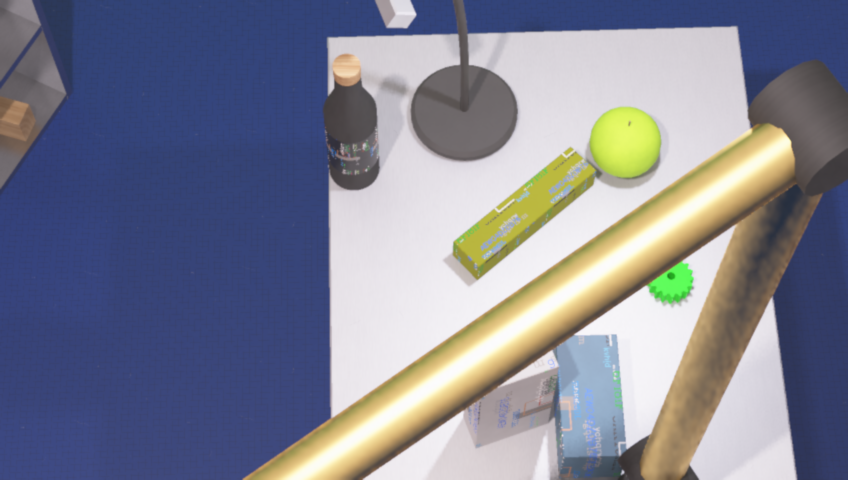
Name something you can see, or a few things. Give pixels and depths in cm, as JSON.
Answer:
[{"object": "box", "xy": [523, 213], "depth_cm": 195.0}]

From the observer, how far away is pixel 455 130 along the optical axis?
2.020m

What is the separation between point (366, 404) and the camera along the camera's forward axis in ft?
3.692

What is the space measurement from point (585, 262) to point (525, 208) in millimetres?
852

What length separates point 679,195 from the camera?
1096 millimetres

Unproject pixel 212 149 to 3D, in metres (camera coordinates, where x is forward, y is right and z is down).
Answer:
(2.858, -0.355, -0.152)

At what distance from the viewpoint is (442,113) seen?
203.0 centimetres

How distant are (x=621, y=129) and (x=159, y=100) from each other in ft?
3.831

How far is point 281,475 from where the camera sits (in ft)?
3.698

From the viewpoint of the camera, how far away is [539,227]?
1.976m

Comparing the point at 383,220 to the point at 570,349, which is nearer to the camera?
the point at 570,349

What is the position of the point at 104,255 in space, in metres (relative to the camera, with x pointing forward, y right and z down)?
(2.772, -0.520, 0.025)

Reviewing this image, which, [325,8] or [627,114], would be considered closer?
[627,114]

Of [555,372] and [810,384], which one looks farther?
[810,384]

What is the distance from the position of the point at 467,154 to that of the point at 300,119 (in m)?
0.918

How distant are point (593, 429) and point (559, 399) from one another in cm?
4.9

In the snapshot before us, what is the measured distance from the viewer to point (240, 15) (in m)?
2.973

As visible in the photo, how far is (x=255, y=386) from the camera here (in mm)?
2674
